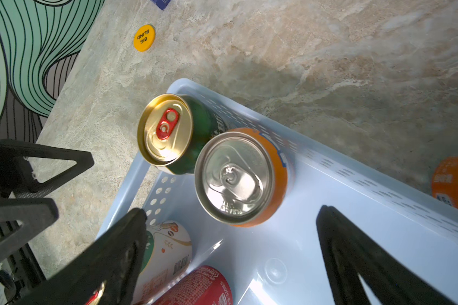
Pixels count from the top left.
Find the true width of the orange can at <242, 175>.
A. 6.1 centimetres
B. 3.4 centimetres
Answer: A
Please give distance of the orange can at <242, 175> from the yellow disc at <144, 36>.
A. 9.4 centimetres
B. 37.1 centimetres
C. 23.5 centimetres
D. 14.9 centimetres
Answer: B
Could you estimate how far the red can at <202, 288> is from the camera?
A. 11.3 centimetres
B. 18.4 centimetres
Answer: B
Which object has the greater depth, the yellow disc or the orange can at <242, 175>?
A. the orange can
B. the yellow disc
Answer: B
